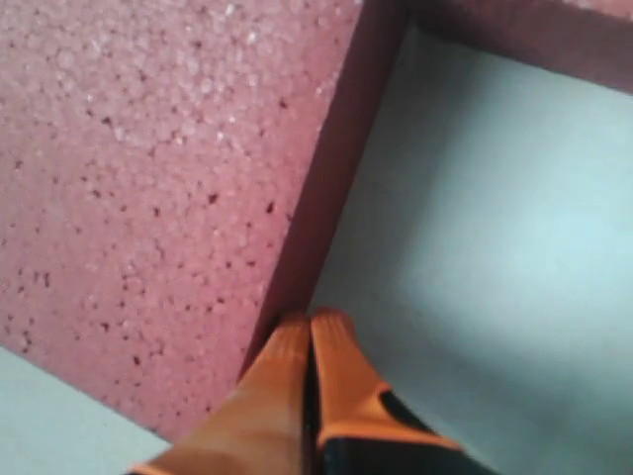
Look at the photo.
Operator: Which lies at the greater depth: the point at (387, 278) or the point at (211, 279)?
Robot: point at (387, 278)
Operator: From the viewpoint of this shot, is the point at (410, 255) under 9 centimetres away? Yes or no?
Robot: No
Operator: Determine whether the point at (395, 142) is located at a distance greater than 20 centimetres from the camera. Yes or no?
Robot: No
Operator: Compute the depth difference, the point at (289, 358) minus the point at (371, 445). (in cm) Just the number.
Robot: 2.5
Operator: Depth to the point at (616, 152), please. (in cm) Just the number.
Robot: 12.7
Operator: Judging from the image, how far is the point at (371, 445) from the point at (387, 278) (cm)? Just the number.
Robot: 8.4
Operator: If you stretched a string from the point at (395, 142) straight to the point at (289, 358), how long would it be (cm)? Just the number.
Robot: 7.7
